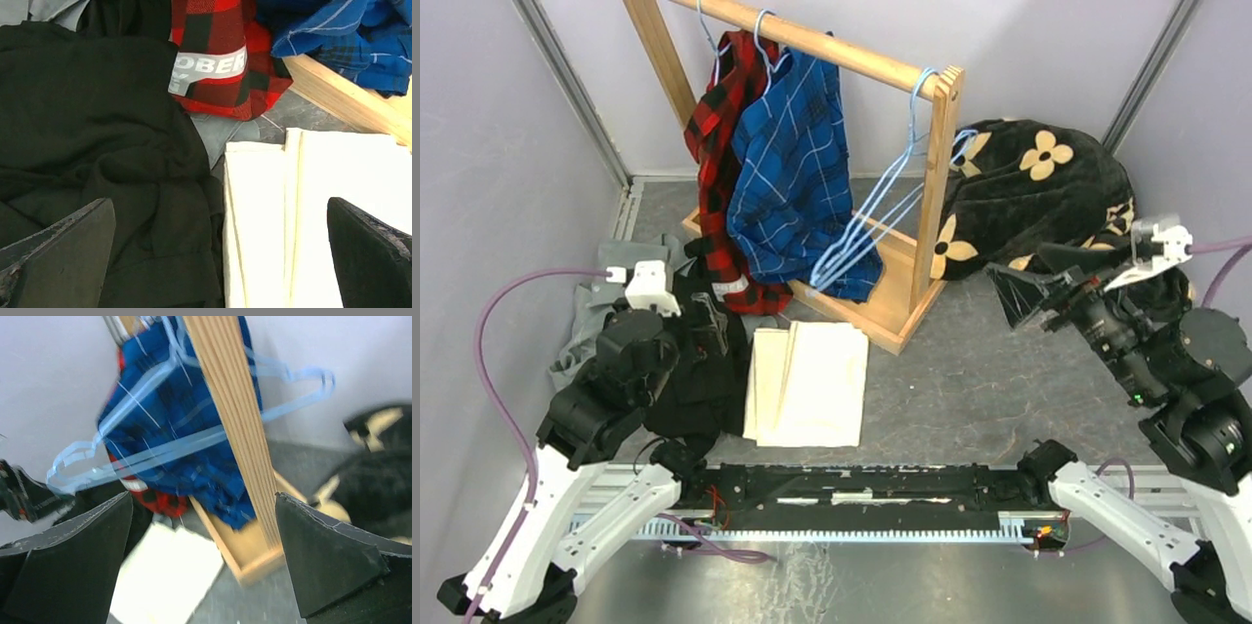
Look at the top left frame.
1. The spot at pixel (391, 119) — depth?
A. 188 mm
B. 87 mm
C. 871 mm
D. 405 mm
D.
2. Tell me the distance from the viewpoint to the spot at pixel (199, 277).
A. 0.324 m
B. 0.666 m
A.
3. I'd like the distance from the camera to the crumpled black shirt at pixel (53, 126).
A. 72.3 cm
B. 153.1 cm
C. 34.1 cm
C.
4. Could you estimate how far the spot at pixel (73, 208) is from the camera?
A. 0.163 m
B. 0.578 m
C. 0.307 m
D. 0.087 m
C.
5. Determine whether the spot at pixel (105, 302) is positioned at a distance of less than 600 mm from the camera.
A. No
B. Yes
B.
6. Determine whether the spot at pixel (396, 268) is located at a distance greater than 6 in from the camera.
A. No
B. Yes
A.
